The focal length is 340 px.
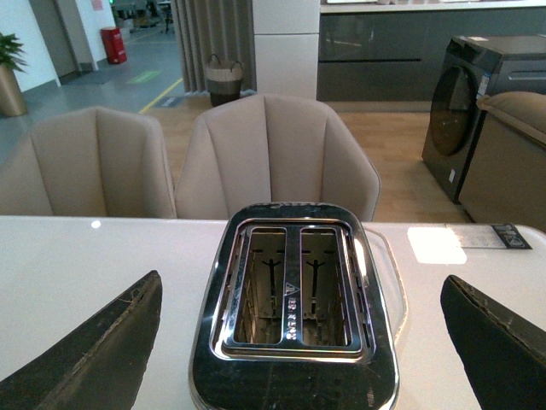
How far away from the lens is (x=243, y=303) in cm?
29.9

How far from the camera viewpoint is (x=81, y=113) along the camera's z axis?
0.844m

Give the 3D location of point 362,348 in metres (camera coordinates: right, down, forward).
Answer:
(0.065, 0.102, 0.248)

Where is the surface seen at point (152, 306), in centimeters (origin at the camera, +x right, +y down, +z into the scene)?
(-3.3, 2.6, 9.1)

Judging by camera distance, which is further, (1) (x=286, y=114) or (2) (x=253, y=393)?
(1) (x=286, y=114)

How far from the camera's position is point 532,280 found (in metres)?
0.561

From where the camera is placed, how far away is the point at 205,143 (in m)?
0.822

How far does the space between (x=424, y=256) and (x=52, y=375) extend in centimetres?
63.7

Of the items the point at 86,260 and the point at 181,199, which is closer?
the point at 86,260

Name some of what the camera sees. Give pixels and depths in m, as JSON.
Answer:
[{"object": "chrome toaster", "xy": [290, 376], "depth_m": 0.230}]

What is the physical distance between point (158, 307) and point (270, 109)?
2.689 ft

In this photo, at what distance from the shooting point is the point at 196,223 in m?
0.725

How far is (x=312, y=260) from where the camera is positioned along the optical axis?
392 mm

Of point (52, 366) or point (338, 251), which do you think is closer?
point (52, 366)

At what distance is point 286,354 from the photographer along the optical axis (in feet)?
0.800

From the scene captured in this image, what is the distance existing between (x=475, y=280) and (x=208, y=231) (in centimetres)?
49.5

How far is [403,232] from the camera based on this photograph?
2.202 feet

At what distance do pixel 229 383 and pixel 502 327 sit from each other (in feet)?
0.639
